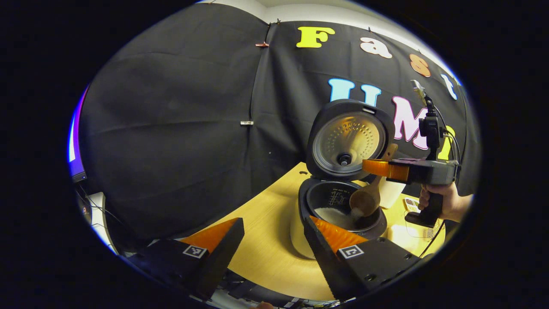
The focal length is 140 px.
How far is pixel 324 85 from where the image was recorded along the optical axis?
73.2 centimetres

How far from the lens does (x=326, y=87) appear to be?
28.82 inches

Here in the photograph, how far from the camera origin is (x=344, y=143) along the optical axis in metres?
0.335

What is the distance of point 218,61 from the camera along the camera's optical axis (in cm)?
53.3

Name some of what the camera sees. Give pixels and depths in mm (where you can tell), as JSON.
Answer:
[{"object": "rice cooker", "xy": [300, 231]}, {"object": "table", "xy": [261, 240], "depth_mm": 326}, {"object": "small card", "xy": [411, 204]}, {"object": "wooden spoon", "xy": [364, 200]}, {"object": "clear container", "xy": [409, 234]}]

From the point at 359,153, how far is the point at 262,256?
423 millimetres

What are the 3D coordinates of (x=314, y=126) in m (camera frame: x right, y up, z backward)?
(0.095, 0.084, -0.305)

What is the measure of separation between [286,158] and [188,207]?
774mm

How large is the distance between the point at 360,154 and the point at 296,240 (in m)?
0.316

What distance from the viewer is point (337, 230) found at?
0.331 ft

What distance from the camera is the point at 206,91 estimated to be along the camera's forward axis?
57.1cm

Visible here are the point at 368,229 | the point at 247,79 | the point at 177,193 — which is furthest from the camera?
the point at 247,79

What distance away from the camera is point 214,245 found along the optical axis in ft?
0.254

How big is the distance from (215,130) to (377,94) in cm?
101.6

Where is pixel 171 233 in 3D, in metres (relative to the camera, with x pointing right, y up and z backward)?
(-0.643, -0.536, -0.543)

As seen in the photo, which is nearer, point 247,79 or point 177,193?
point 177,193

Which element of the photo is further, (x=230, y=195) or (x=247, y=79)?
(x=230, y=195)

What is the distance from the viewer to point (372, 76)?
1.776ft
